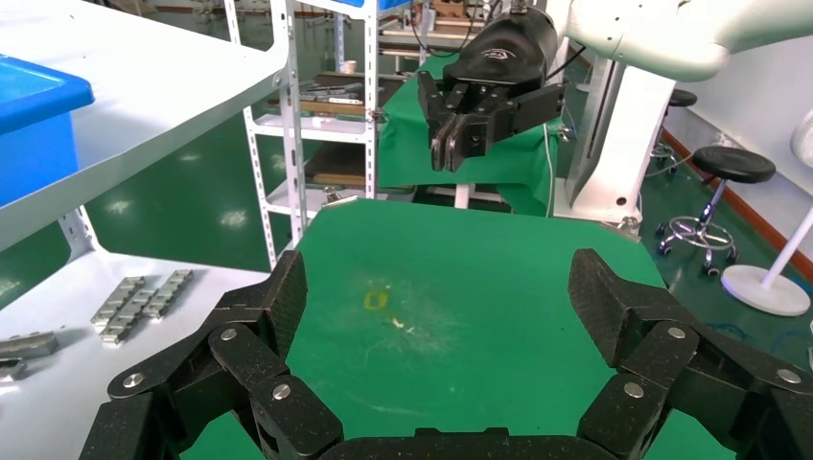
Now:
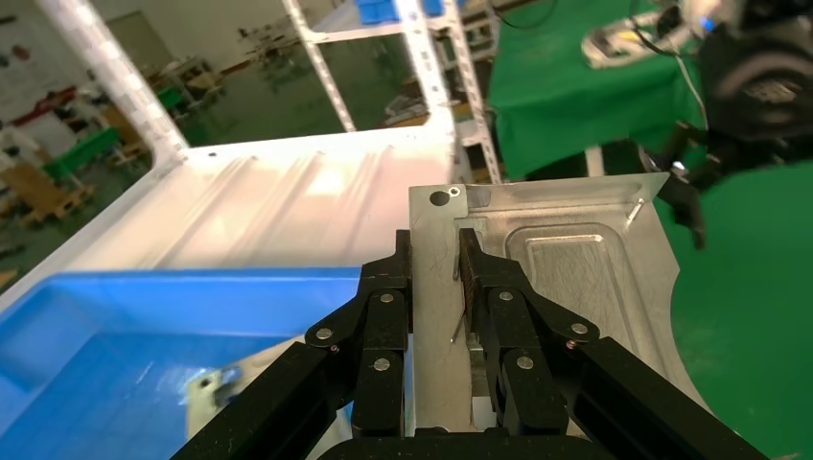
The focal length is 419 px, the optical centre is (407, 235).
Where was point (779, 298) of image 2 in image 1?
[478, 302]
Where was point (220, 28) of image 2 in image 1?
out of view
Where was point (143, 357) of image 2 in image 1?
out of view
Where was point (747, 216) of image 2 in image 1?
[489, 241]
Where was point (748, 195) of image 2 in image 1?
[498, 227]
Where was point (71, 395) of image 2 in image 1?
out of view
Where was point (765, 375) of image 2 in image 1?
[436, 354]
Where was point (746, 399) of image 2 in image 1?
[412, 369]
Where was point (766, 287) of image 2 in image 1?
[474, 292]
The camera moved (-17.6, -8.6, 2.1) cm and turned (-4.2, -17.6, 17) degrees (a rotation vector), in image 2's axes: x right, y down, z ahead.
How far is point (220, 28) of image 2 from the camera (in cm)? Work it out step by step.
Same point in image 1: out of view, so can't triangulate
Depth ≈ 503.6 cm
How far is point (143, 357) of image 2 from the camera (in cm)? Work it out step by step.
Same point in image 1: out of view, so can't triangulate
Depth ≈ 39.4 cm
